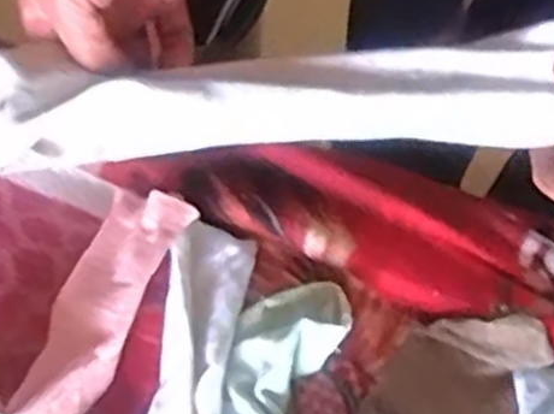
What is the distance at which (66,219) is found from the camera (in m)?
0.60

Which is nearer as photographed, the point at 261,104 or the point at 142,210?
the point at 261,104

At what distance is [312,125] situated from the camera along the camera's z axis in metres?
0.40

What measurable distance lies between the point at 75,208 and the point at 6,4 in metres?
0.77

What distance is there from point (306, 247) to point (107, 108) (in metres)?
0.22

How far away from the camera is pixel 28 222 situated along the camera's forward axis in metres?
0.60

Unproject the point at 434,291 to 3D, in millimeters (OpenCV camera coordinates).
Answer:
(101, 55, 578)

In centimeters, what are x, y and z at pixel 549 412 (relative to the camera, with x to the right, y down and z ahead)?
(16.6, 12.5, 53.6)

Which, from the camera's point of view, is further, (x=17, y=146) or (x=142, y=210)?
(x=142, y=210)

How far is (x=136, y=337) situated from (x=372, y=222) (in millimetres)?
169

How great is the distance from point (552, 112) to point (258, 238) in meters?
0.27

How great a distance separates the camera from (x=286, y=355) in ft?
1.75

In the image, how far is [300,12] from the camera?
4.341 ft

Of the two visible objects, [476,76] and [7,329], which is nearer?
[476,76]

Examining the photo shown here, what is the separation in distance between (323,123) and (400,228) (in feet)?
0.71

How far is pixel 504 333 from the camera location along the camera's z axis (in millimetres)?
549

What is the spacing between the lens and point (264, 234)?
59.8 centimetres

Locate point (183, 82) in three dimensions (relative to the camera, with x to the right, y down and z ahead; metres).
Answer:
(-0.039, -0.052, 0.392)

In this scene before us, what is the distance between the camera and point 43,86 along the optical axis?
399 millimetres

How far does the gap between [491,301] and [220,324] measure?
0.582 ft

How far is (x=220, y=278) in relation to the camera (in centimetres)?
57.2
